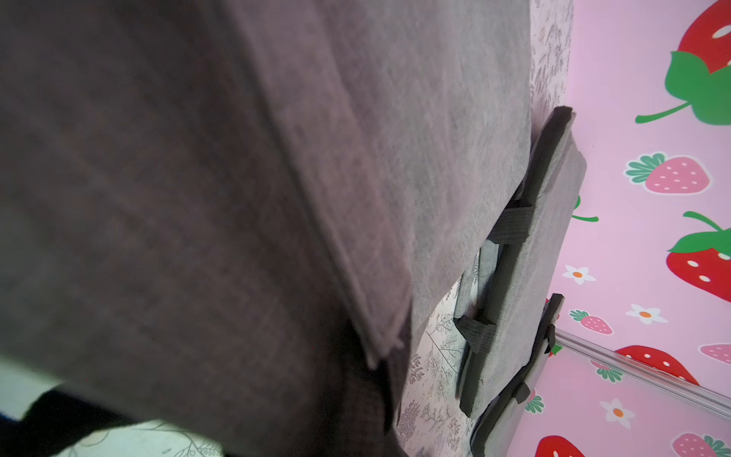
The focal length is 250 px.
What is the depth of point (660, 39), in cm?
33.0
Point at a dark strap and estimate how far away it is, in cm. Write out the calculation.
Location: (511, 229)
Endpoints: (506, 243), (513, 207)
Size in pixels = sqrt((513 - 506)**2 + (243 - 207)**2) = 37 px
Actual size ~ 3.9 cm
Depth = focal length * actual size / size in pixels = 250 * 3.9 / 37 = 26.4 cm
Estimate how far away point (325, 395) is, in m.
0.09
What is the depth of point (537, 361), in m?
0.53
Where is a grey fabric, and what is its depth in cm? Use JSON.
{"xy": [519, 291], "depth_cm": 32.2}
